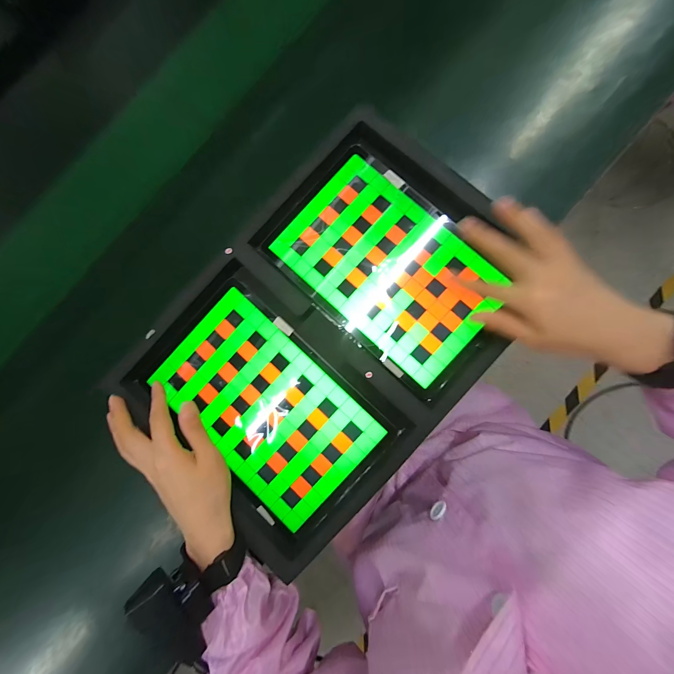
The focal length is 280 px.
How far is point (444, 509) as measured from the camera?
263mm

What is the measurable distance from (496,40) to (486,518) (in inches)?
46.40

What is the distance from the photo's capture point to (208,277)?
0.313 metres

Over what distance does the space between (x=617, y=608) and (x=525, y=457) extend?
0.386 feet

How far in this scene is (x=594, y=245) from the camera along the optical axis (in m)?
1.008

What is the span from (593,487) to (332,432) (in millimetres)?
212

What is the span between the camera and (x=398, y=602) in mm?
221

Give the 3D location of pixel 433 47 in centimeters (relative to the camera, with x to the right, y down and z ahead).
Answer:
(17.7, -53.1, 52.0)

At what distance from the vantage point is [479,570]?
0.198 metres

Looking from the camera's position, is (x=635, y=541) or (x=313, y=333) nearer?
(x=635, y=541)

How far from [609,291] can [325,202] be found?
280 millimetres

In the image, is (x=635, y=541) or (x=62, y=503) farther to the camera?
(x=62, y=503)

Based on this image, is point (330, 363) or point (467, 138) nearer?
point (330, 363)

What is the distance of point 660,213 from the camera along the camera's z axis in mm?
955

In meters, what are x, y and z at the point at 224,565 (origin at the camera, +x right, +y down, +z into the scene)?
(-0.103, 0.208, 0.259)

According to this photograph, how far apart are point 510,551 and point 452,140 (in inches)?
48.52

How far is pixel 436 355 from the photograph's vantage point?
302mm

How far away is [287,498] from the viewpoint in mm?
305

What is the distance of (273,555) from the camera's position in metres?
0.291

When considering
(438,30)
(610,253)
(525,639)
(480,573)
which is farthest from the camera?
(610,253)

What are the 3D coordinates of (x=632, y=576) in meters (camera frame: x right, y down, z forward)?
(0.160, 0.130, 0.154)

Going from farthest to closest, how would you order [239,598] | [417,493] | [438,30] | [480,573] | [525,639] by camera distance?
1. [438,30]
2. [417,493]
3. [239,598]
4. [480,573]
5. [525,639]

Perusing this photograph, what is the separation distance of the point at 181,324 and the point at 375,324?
217 millimetres
